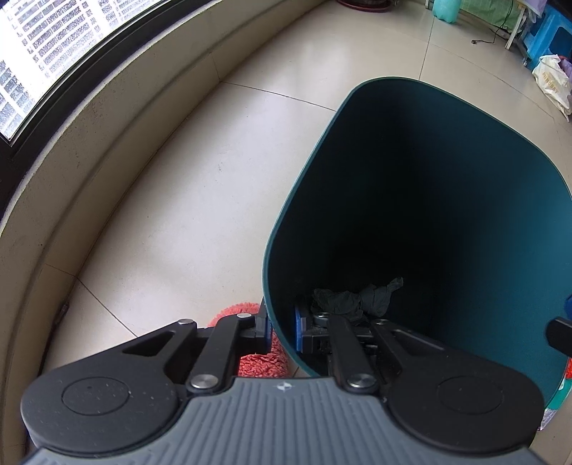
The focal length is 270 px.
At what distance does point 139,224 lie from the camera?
450mm

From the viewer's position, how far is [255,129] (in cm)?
51.6

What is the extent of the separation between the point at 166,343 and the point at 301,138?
48.6 centimetres

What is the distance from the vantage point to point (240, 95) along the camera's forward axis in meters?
0.565

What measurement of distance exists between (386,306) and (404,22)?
1.094m

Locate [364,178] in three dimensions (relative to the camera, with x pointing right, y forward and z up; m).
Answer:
(0.078, 0.243, 0.054)

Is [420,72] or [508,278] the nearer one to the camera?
[508,278]

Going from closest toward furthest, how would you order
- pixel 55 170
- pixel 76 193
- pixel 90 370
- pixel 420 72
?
pixel 90 370 < pixel 55 170 < pixel 76 193 < pixel 420 72

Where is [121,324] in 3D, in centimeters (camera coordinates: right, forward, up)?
(-26.8, 37.8, -14.9)

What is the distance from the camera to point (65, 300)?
397 millimetres

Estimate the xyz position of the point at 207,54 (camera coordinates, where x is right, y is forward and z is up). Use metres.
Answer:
(-0.176, 0.517, 0.431)

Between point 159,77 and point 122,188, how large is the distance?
0.241m

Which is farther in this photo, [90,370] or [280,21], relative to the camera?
[280,21]

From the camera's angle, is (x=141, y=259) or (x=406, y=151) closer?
(x=406, y=151)

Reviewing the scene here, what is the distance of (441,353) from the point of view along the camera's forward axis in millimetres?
66

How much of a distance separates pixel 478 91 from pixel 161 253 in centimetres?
94.0

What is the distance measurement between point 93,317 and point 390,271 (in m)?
0.510

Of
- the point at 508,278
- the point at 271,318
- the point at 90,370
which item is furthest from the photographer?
the point at 508,278

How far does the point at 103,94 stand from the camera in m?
0.347

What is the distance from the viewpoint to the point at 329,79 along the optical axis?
574 millimetres

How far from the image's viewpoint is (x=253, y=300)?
1.265 feet

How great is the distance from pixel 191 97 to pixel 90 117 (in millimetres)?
258

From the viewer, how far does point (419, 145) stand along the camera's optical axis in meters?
0.217
